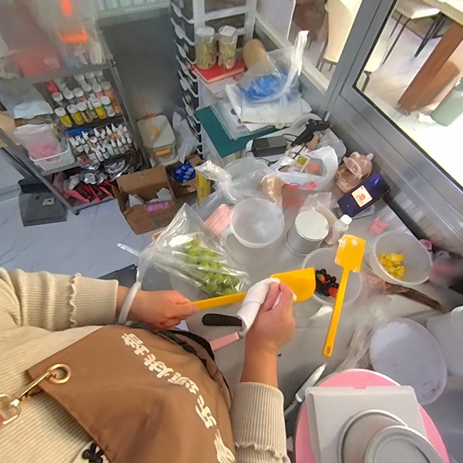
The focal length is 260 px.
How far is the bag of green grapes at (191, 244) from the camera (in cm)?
65.2
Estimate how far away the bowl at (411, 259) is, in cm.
75.9
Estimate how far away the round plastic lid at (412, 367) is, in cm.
66.6
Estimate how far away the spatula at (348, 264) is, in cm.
65.2
